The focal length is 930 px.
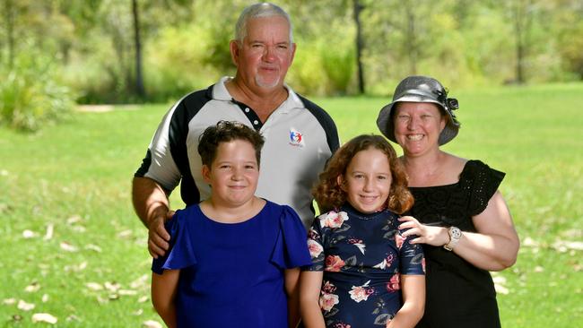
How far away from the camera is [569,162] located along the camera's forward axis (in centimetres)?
1324

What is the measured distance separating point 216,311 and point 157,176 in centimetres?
99

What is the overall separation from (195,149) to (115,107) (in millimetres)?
19284

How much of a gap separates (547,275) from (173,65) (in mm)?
22835

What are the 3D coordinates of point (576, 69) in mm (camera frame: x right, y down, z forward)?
(13040, -4333, 42594)

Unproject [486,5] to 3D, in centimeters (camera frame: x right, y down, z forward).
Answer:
(1156, -938, 5512)

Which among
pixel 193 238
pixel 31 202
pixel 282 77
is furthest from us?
pixel 31 202

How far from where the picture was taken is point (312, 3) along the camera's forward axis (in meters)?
37.8

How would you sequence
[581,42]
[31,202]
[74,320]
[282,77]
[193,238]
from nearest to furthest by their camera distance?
[193,238] < [282,77] < [74,320] < [31,202] < [581,42]

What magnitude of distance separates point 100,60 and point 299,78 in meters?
6.46

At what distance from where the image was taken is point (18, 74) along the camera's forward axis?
1709 centimetres

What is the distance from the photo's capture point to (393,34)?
3609cm

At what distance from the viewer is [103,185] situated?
11.5 m

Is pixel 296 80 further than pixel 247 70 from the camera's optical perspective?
Yes

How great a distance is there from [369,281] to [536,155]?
1122cm

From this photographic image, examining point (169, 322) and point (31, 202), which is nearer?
point (169, 322)

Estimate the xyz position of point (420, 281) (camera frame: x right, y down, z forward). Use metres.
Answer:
(0.48, 0.44, 3.48)

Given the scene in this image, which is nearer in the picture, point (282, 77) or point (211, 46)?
point (282, 77)

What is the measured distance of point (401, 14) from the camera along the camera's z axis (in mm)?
36625

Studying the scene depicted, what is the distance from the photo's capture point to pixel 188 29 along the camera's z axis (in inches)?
1203

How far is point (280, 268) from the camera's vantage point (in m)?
3.49

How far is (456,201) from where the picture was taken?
3.70m

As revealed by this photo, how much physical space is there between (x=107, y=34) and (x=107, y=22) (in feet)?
4.07
